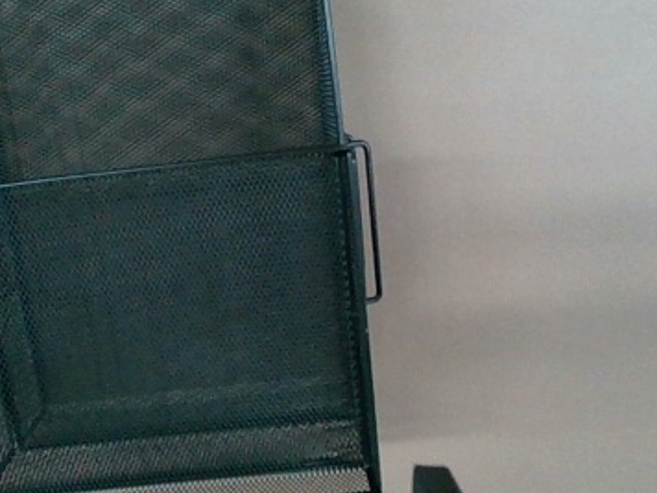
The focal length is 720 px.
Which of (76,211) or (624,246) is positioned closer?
(76,211)

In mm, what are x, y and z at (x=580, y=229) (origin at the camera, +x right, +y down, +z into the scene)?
(182, -13, 541)

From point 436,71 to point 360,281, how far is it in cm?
18.8

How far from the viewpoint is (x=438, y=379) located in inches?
21.94

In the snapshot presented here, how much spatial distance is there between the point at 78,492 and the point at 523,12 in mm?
429

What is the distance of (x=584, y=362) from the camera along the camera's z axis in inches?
22.15

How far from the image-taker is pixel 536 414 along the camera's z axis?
56.9cm

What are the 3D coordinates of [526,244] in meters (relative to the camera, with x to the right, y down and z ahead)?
(0.144, -0.002, 0.540)

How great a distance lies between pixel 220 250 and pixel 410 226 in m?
0.14

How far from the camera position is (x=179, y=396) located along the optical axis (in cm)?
54.0

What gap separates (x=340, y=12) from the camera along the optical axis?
1.623 feet

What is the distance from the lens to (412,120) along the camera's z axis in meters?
0.52

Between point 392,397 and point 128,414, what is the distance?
20.1 cm

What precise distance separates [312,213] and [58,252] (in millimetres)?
189

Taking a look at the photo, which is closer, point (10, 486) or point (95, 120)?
point (10, 486)

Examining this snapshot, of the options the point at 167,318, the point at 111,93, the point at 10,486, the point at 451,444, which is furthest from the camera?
the point at 451,444

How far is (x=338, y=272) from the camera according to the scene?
529 mm

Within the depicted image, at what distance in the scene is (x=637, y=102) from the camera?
524 millimetres

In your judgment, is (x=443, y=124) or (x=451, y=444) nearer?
(x=443, y=124)

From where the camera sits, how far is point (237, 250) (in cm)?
51.9

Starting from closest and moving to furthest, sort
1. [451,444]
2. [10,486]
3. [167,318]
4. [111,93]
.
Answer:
[10,486] → [111,93] → [167,318] → [451,444]

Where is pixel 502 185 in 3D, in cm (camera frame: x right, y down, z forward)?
(12.5, -4.4, 52.9)

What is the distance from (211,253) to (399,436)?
0.670 feet
